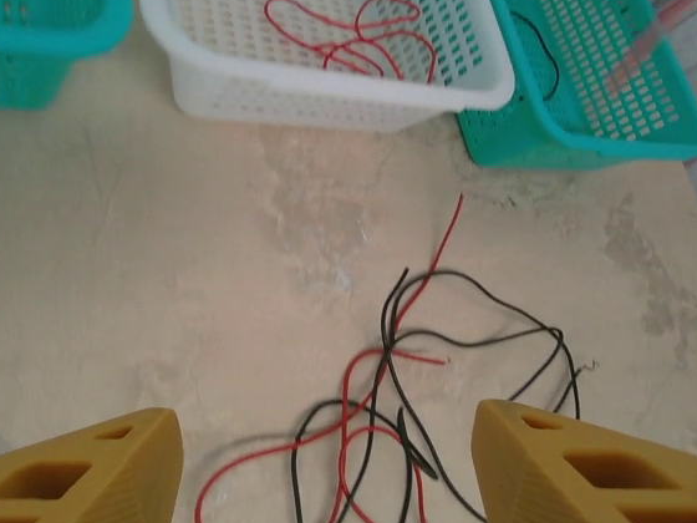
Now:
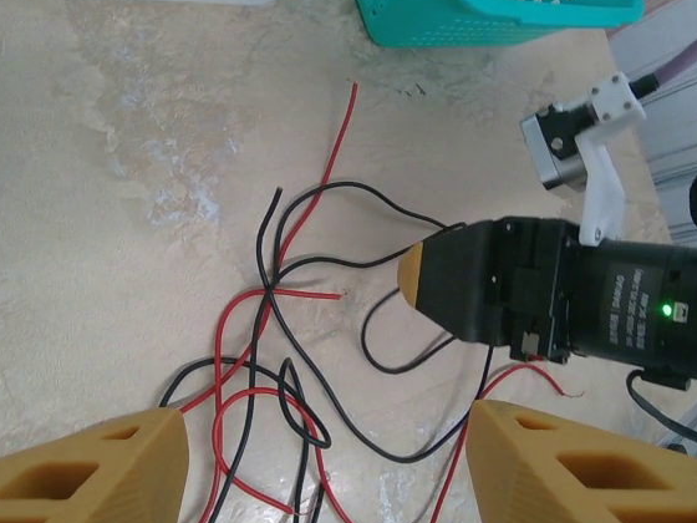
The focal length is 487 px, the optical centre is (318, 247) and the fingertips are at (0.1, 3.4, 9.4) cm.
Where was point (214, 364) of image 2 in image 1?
[342, 403]
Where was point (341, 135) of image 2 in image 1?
[448, 233]
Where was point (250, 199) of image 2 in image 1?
[374, 277]
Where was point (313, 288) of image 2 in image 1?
[420, 354]
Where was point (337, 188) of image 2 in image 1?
[442, 276]
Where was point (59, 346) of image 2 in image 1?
[233, 370]
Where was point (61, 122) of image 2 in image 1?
[249, 208]
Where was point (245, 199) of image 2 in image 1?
[371, 277]
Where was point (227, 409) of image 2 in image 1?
[350, 441]
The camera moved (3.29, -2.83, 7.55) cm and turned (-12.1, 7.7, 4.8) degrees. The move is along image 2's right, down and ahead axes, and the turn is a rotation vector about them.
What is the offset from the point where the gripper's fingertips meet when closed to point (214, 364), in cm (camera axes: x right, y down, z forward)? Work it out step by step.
Same point in image 1: (342, 403)
Lens distortion: small
Corrected for the turn = (342, 403) rotated by (12.1, -7.7, -4.8) degrees = (285, 296)
Disparity in x = 285 - 214 = 71 px
Pixels from centre = 285 - 318 = -33 px
Depth = (focal length * move right - pixels from centre * move ahead) / disparity = (487 * 3.29 - (-33) * 7.55) / 71 = (1602.23 - (-249.15)) / 71 = 1851.38 / 71 = 26.1 cm
Right of the camera = (x - centre x) * depth / focal length = (214 - 318) * 26.1 / 487 = -5.6 cm
Down from the camera = (y - centre y) * depth / focal length = (364 - 247) * 26.1 / 487 = 6.3 cm
Offset = (right, down, depth) - fingertips = (-5.6, 6.3, 26.1) - (0.1, 3.4, 9.4) = (-5.7, 2.9, 16.7) cm
Between the fingers? no
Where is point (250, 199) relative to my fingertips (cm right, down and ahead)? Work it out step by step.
Same point in image 1: (374, 277)
Lens distortion: small
Corrected for the turn = (374, 277) rotated by (12.1, -7.7, -4.8) degrees = (306, 172)
Disparity in x = 306 - 250 = 56 px
Pixels from centre = 306 - 318 = -12 px
Depth = (focal length * move right - pixels from centre * move ahead) / disparity = (487 * 3.29 - (-12) * 7.55) / 56 = (1602.23 - (-90.6)) / 56 = 1692.83 / 56 = 30.2 cm
Right of the camera = (x - centre x) * depth / focal length = (250 - 318) * 30.2 / 487 = -4.2 cm
Down from the camera = (y - centre y) * depth / focal length = (199 - 247) * 30.2 / 487 = -3.0 cm
Offset = (right, down, depth) - fingertips = (-4.2, -3.0, 30.2) - (0.1, 3.4, 9.4) = (-4.3, -6.4, 20.8) cm
Between the fingers? no
